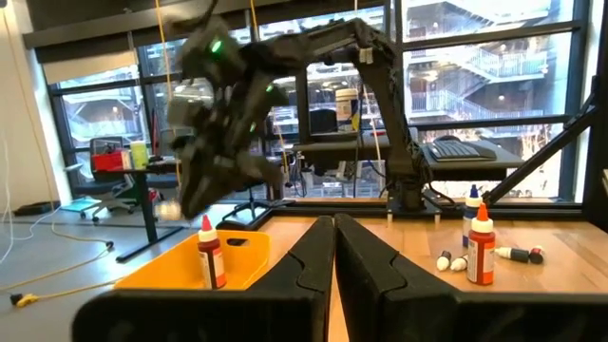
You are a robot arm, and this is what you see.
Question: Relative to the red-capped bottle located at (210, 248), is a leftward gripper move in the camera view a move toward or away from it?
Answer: toward

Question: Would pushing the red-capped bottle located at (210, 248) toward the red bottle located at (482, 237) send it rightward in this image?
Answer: yes

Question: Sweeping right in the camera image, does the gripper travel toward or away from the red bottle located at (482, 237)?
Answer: toward

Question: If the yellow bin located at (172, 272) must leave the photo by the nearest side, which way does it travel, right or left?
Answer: left

